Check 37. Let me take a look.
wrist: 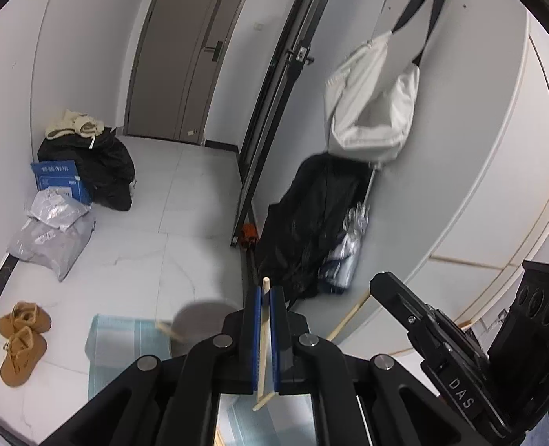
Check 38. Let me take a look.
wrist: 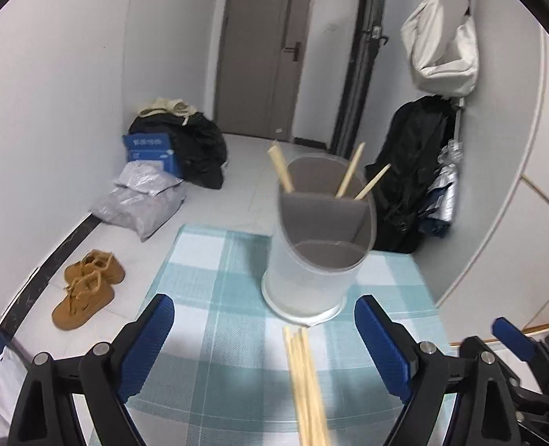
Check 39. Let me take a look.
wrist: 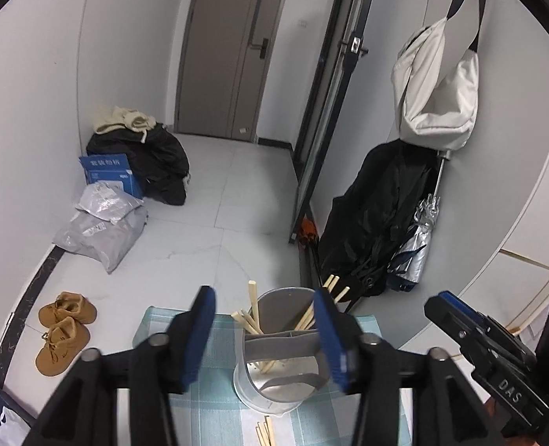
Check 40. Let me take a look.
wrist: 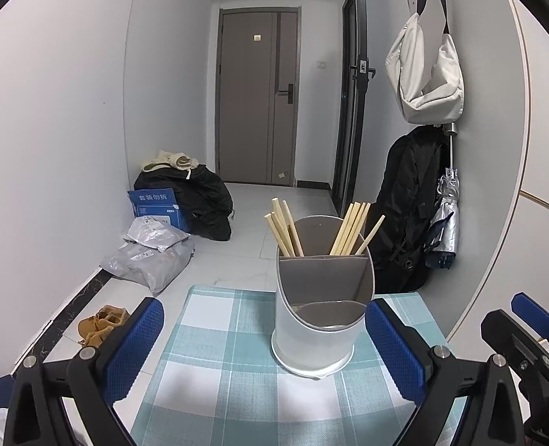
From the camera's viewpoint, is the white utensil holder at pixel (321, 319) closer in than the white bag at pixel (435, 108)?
Yes

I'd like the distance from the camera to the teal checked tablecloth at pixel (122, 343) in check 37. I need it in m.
0.325

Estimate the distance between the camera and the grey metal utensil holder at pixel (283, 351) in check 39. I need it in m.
0.255

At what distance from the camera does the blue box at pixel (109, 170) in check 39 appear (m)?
0.972

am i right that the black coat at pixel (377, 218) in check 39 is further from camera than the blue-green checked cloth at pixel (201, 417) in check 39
Yes

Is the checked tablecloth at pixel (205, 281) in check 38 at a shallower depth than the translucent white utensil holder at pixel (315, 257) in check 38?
No

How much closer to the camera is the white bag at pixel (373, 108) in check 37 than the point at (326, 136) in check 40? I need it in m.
1.899

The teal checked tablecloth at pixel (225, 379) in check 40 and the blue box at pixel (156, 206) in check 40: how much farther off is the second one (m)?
0.949

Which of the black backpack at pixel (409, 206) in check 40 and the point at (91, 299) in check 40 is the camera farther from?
point at (91, 299) in check 40

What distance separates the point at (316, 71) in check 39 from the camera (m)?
1.750

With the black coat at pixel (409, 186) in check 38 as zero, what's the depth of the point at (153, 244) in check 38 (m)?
0.444

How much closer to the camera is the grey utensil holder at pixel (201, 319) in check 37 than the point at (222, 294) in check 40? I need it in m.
0.123

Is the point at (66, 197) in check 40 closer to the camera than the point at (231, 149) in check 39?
Yes

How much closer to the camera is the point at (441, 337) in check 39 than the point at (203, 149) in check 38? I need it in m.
0.829

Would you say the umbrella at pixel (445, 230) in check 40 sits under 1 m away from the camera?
Yes

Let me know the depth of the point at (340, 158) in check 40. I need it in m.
2.180

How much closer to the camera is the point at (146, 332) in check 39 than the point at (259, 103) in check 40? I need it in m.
1.949

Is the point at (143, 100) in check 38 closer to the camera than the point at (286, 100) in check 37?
No

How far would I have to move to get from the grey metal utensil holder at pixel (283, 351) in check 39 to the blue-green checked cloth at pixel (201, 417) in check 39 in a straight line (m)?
0.166

